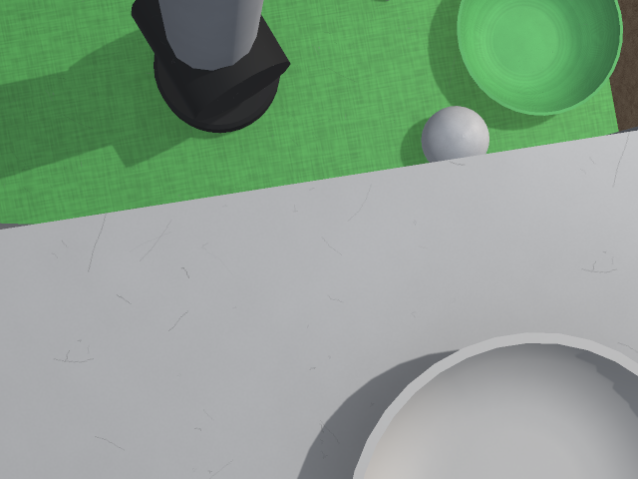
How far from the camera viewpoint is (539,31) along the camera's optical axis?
799mm

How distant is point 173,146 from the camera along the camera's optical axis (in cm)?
77.2

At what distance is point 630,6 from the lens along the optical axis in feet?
4.192

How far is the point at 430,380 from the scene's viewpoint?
0.703ft

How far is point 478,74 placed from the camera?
77.5 cm

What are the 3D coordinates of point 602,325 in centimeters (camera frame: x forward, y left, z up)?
(24.1, -8.9, -2.7)

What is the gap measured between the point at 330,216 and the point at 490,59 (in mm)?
613

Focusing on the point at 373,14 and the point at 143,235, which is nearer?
the point at 143,235

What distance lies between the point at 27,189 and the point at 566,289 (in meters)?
0.640

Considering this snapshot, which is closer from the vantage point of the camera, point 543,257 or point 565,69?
point 543,257

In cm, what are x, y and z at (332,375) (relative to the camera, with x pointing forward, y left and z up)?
(23.4, -0.4, -4.2)

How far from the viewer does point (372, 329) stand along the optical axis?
9.26 inches

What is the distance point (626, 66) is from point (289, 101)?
0.798 metres

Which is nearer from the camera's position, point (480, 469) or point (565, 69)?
point (480, 469)

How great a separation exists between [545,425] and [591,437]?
0.049ft

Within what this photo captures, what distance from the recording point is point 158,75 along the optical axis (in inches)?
28.98

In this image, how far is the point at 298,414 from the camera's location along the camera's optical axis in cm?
23.4
